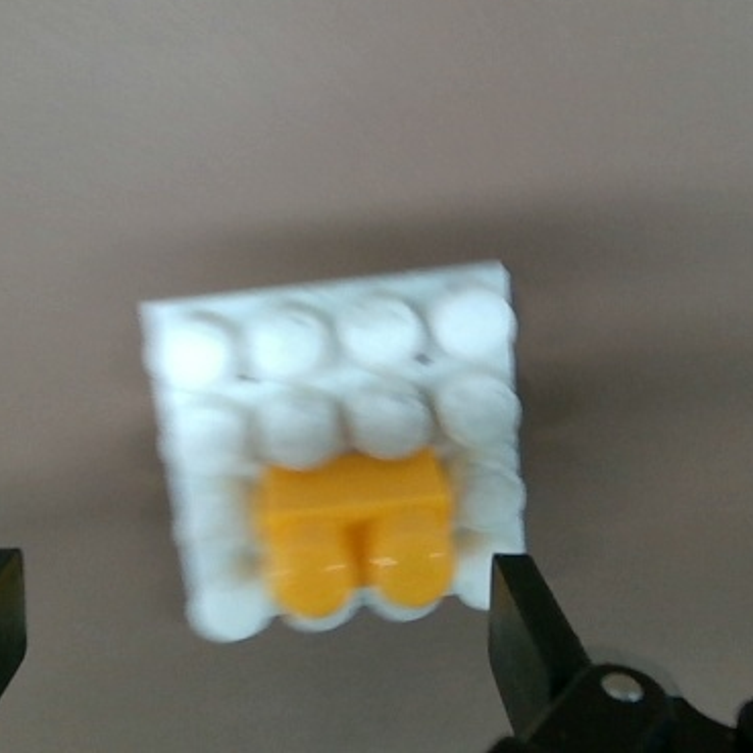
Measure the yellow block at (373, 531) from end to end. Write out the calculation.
Actual size ≈ 6.0 cm
Edges: (264, 543), (450, 523)
Apparent size = √((450 − 264)² + (543 − 523)²) = 187 px
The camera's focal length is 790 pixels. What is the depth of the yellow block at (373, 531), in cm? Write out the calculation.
Depth = focal length × actual size / apparent size = 790 × 6.0 / 187 = 25.3 cm
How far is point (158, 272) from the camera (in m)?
0.284
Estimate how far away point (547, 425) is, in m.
0.298
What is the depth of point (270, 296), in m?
0.280
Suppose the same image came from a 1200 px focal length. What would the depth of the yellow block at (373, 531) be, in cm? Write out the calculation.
Depth = focal length × actual size / apparent size = 1200 × 6.0 / 187 = 38.5 cm
